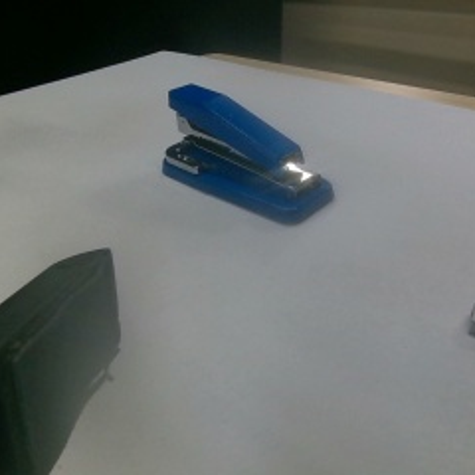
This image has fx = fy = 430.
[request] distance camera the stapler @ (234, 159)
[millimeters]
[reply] 294 millimeters
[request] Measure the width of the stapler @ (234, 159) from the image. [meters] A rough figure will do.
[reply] 0.06 meters
